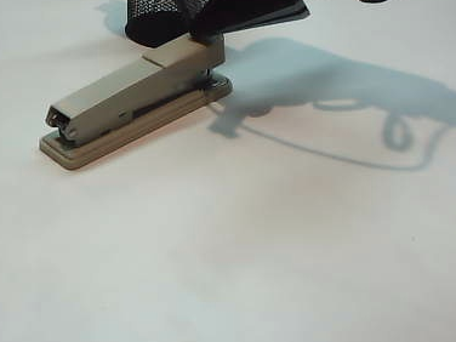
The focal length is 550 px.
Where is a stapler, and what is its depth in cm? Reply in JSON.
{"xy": [170, 83], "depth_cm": 39.1}
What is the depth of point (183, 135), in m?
0.385
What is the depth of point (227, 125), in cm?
39.5
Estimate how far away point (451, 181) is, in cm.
34.7
